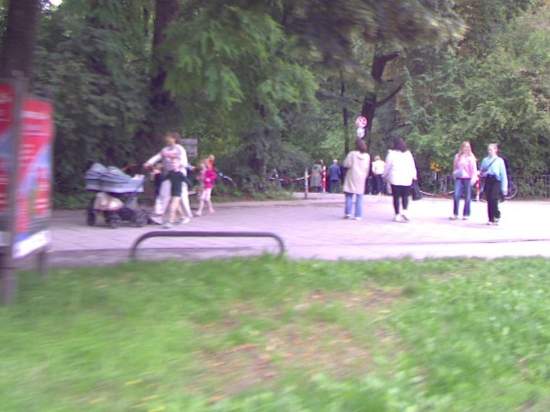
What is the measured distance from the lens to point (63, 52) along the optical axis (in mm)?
11749

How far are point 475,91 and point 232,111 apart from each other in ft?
53.1

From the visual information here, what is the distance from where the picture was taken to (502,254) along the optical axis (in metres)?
9.10

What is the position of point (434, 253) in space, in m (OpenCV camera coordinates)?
(2.18, 0.61, 9.34)

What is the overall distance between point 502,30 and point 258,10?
1006 inches

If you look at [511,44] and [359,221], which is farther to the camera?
[511,44]

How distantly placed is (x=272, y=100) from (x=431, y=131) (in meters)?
14.0

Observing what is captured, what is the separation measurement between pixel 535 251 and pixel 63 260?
6421 mm

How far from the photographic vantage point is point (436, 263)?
26.0ft

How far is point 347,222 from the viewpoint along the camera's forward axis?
13.0 metres

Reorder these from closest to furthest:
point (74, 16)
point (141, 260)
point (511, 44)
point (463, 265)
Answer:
point (141, 260), point (463, 265), point (74, 16), point (511, 44)

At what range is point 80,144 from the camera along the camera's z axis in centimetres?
1279

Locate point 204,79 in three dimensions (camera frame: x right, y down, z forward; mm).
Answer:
(-1396, -2419, 12893)

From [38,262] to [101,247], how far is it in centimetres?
198

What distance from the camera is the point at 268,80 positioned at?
41.3ft

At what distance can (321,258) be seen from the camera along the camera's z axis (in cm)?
776

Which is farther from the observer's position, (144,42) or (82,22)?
(144,42)

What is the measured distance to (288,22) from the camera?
559 centimetres

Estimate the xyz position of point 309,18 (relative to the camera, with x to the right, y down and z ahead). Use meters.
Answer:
(0.30, -1.55, 5.61)

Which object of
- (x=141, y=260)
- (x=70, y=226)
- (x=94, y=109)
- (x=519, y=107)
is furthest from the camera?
(x=519, y=107)

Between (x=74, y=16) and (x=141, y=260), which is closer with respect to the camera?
(x=141, y=260)

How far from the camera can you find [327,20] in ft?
18.6

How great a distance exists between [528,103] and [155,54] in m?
16.8
